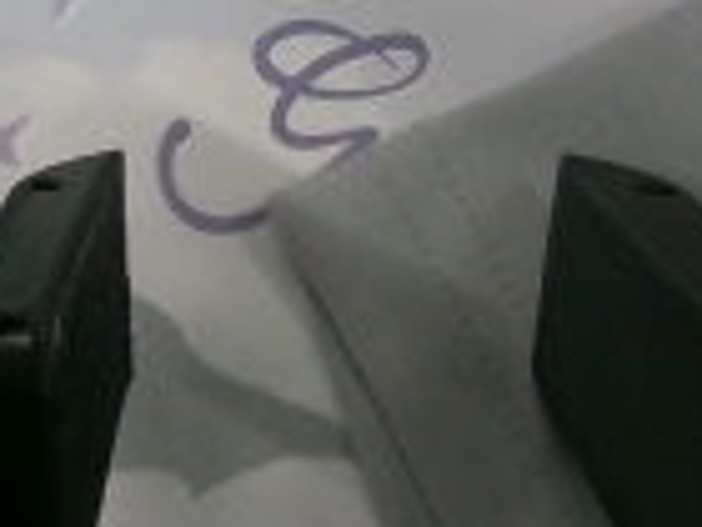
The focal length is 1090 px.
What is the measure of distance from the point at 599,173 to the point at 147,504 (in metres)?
0.059

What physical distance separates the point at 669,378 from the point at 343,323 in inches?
1.75

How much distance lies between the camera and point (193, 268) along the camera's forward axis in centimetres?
12.0

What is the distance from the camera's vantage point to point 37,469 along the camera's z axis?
73 millimetres

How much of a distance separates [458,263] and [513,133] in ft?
0.049

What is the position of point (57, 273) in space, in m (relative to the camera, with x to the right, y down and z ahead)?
(-0.022, 0.001, 0.079)

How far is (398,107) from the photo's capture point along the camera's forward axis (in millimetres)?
121

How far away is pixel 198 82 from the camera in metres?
0.122

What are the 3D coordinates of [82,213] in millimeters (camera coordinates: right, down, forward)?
(-22, -4, 88)

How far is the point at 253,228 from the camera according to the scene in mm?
120

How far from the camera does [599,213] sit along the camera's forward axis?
3.52 inches

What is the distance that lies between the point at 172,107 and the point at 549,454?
0.055 metres

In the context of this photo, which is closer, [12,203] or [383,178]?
[12,203]

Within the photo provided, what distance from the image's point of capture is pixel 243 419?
117 millimetres

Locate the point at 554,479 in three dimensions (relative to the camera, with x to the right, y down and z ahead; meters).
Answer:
(0.020, 0.021, 0.112)

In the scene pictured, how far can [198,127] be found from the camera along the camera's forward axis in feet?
0.400

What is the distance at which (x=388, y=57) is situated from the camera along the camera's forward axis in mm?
121

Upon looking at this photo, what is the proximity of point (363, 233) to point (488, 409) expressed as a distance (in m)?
0.022
